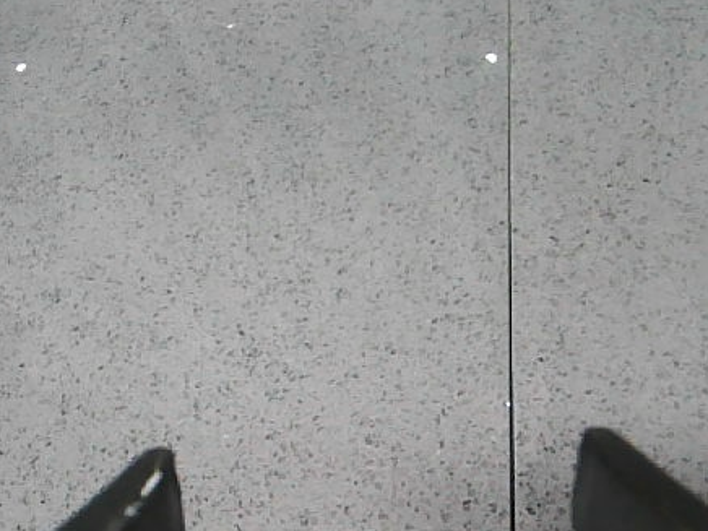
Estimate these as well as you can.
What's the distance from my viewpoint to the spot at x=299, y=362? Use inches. Around 13.7 in.
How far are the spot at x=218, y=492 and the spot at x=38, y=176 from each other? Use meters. I'd say 0.207 m.
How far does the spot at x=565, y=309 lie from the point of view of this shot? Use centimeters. Estimated at 33.6 cm.
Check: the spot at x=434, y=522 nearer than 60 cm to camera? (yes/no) yes
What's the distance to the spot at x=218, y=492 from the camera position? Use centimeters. The camera is 32.6 cm from the spot at x=218, y=492.
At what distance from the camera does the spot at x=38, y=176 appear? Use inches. Its depth is about 16.9 in.
